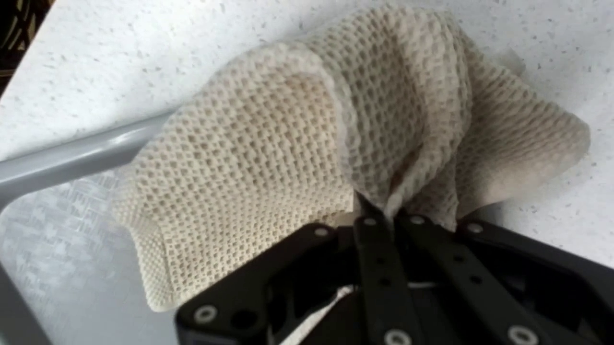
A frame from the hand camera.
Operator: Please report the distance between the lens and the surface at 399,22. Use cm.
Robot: Estimated at 12.7 cm.
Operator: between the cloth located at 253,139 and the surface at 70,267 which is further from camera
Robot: That's the surface at 70,267.
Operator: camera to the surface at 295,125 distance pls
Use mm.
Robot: Close to 143 mm.
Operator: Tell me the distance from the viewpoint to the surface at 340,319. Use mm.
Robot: It's about 85 mm away.
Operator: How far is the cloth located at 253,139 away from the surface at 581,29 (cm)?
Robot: Somewhere around 19.3 cm.
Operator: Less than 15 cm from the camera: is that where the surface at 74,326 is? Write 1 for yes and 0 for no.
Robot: 0
